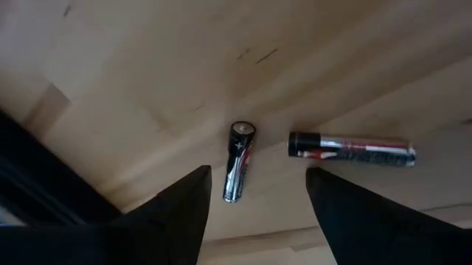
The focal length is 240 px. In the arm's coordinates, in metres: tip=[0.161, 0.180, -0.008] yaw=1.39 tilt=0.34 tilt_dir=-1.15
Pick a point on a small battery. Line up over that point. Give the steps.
Small battery: pixel (243, 129)
Spot straight below the gripper: (261, 171)
Offset right in the image: about -0.008 m
Offset up in the image: about 0.025 m
Image right, in the arm's axes = (cos(yaw), sin(yaw)) = (cos(1.39), sin(1.39)) = (0.180, 0.984)
Image up, in the arm's axes = (-sin(yaw), cos(yaw)) = (-0.984, 0.180)
Move = offset right * image right + offset up * image up = -0.008 * (0.180, 0.984) + 0.025 * (-0.984, 0.180) = (-0.026, -0.003) m
Goal = tip + move = (0.161, 0.180) + (-0.026, -0.003) = (0.135, 0.177) m
Length of the move = sqrt((-0.026)^2 + (-0.003)^2) = 0.026 m
Already lined up (within 0.02 m)? 0.026 >= 0.02, so no
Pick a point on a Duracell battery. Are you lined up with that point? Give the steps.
Duracell battery: pixel (386, 152)
Spot straight below the gripper: (261, 171)
Offset right in the image: about 0.046 m
Offset up in the image: about 0.023 m
Image right, in the arm's axes = (cos(yaw), sin(yaw)) = (cos(1.39), sin(1.39)) = (0.180, 0.984)
Image up, in the arm's axes = (-sin(yaw), cos(yaw)) = (-0.984, 0.180)
Move = offset right * image right + offset up * image up = 0.046 * (0.180, 0.984) + 0.023 * (-0.984, 0.180) = (-0.014, 0.049) m
Goal = tip + move = (0.161, 0.180) + (-0.014, 0.049) = (0.147, 0.229) m
Length of the move = sqrt((-0.014)^2 + 0.049^2) = 0.051 m
Lined up (within 0.02 m)? 0.051 >= 0.02, so no
